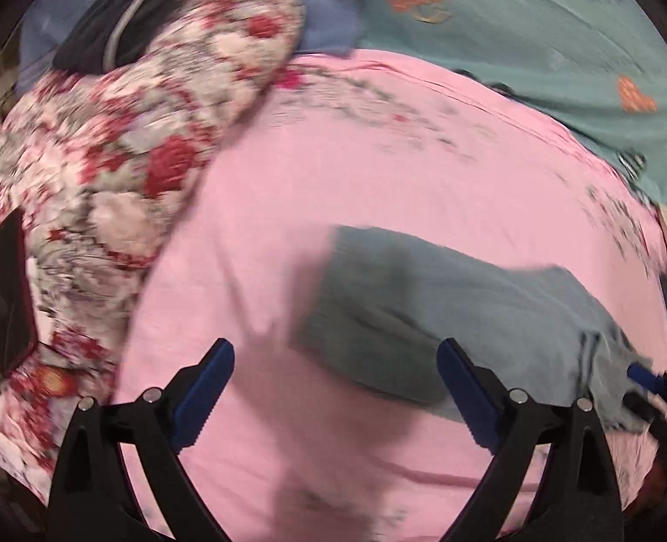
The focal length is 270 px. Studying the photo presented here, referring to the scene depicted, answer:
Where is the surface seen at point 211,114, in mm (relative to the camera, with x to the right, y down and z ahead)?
(-135, -171, 235)

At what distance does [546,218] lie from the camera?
0.280 meters

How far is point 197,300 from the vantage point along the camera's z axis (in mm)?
207

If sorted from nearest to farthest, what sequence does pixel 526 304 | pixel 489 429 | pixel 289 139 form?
1. pixel 489 429
2. pixel 526 304
3. pixel 289 139

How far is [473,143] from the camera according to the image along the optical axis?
0.331m

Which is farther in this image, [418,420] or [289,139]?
[289,139]

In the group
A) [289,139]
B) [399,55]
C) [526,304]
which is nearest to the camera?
[526,304]

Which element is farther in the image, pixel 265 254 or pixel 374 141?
pixel 374 141

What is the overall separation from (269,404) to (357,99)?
41.4 cm

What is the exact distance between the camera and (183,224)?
0.787 feet

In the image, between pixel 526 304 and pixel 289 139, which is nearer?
pixel 526 304

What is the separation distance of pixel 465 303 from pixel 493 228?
0.113 m

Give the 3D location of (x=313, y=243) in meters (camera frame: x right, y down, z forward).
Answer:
(-0.018, -0.025, 0.240)

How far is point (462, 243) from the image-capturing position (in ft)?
0.821

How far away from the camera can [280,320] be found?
20.7cm

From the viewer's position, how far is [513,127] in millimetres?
371

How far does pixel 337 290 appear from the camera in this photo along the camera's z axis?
21.7 centimetres

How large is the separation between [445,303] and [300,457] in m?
0.169

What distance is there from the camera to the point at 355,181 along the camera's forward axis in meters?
0.275

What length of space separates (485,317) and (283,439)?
19.5 cm

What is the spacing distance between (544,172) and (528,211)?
0.141 meters

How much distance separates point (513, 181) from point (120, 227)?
18.27 inches

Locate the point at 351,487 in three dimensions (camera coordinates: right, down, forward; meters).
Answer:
(0.012, 0.155, 0.144)
